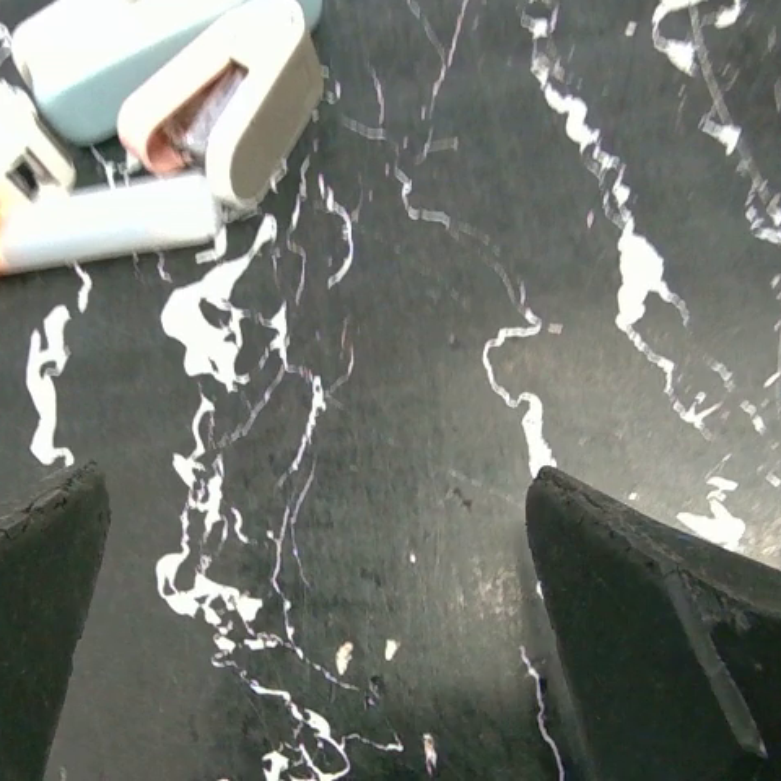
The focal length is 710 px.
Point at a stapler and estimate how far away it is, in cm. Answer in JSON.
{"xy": [217, 113], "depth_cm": 21.7}
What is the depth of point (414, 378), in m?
0.19
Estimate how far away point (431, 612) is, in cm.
17.1
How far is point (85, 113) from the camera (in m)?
0.24
